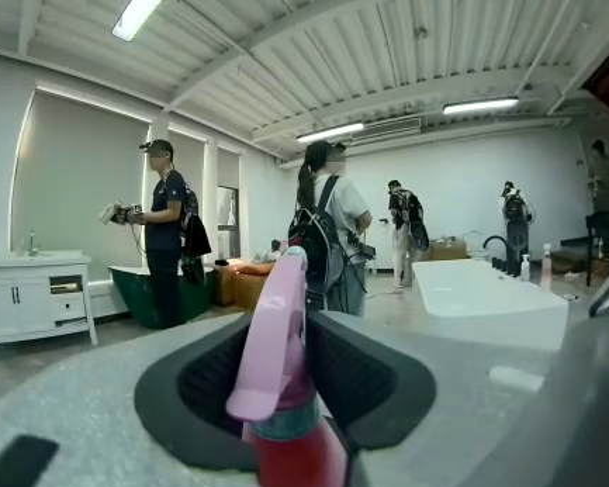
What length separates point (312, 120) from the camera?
320.5 cm

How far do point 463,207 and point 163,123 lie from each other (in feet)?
17.545

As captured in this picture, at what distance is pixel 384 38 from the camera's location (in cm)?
161.8

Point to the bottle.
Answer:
(294,459)

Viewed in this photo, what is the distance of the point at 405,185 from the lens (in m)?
3.959

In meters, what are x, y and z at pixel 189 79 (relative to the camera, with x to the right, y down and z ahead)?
(-1.440, -2.046, 1.953)

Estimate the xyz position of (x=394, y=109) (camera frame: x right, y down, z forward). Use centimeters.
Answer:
(161.1, -225.5, 310.1)

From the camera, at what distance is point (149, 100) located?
77.42 inches

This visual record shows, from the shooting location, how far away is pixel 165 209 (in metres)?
1.419

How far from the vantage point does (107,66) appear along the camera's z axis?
52.05 inches

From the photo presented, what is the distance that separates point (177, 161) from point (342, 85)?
270.7 centimetres

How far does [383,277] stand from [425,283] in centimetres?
259.2

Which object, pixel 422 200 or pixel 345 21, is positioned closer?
pixel 345 21

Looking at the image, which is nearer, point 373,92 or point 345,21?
point 345,21

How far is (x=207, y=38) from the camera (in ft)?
4.734

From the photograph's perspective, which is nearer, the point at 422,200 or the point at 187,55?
the point at 187,55

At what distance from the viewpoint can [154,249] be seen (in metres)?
1.425

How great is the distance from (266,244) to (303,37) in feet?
12.578
